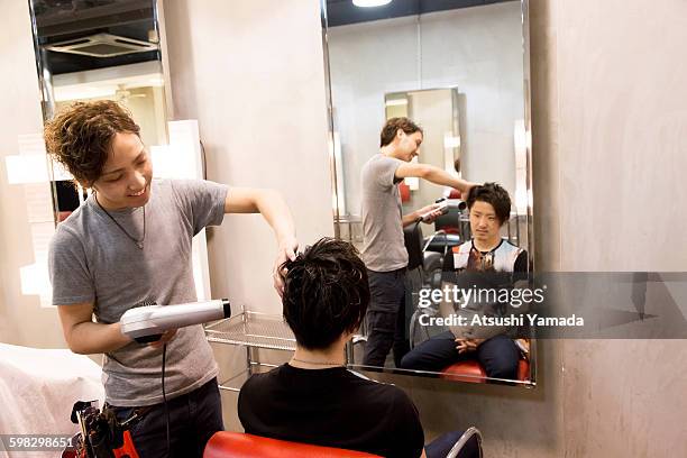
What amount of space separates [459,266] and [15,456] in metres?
1.39

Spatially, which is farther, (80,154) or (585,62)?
(585,62)

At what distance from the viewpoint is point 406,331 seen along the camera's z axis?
184 cm

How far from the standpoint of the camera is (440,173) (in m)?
1.74

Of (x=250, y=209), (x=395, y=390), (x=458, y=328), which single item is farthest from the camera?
(x=458, y=328)

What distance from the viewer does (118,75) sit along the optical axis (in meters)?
2.13

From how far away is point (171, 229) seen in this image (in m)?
1.30

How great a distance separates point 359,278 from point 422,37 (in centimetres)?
94

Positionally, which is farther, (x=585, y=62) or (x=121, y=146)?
(x=585, y=62)

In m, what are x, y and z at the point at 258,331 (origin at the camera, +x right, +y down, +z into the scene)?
(-0.31, 0.38, 2.07)

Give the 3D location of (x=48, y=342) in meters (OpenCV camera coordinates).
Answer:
(-1.33, 0.51, 2.53)

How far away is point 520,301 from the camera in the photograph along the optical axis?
66.5 inches

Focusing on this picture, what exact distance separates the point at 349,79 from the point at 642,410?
4.32 ft

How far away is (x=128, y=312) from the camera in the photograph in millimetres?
1107

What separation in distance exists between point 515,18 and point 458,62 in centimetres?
20

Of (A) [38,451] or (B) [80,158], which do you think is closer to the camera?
(B) [80,158]

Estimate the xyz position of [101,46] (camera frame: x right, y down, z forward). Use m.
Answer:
(-0.92, -0.69, 2.14)

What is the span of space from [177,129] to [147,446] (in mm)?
1152

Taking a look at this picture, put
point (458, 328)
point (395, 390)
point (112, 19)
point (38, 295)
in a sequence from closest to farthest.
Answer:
point (395, 390) → point (458, 328) → point (112, 19) → point (38, 295)

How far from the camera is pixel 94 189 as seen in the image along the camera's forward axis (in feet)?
3.92

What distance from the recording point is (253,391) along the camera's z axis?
3.57ft

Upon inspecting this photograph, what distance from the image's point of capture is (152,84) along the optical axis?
2.07m

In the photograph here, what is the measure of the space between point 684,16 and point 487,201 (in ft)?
2.24
